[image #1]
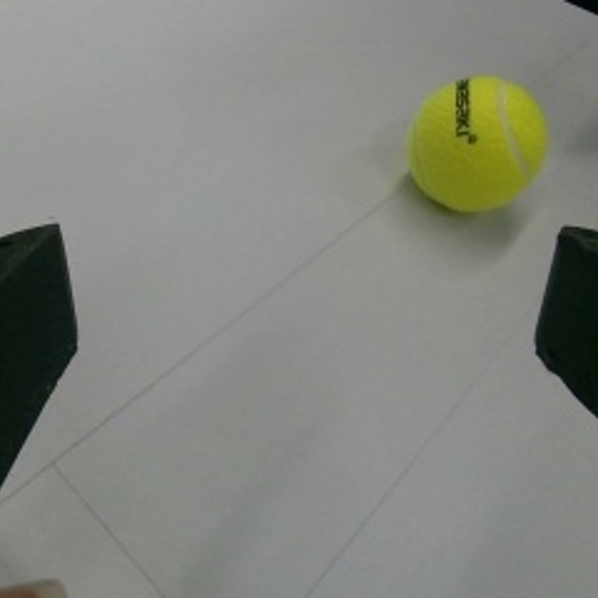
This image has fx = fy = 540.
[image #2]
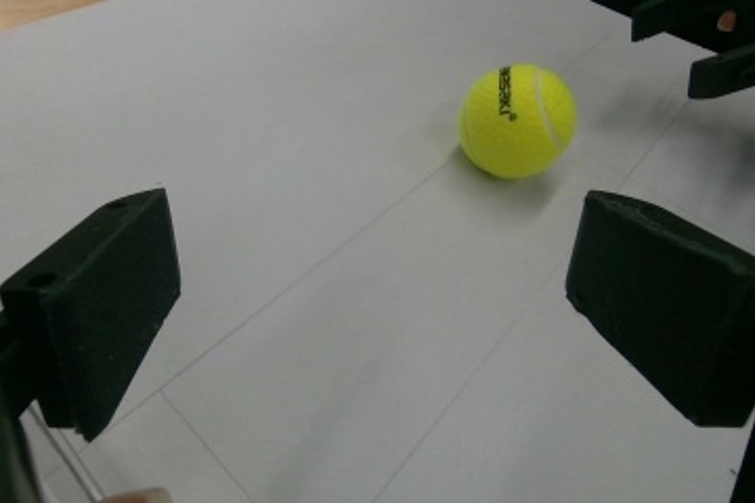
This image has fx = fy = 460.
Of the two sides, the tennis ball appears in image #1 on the right.
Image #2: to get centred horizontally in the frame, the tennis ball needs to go left.
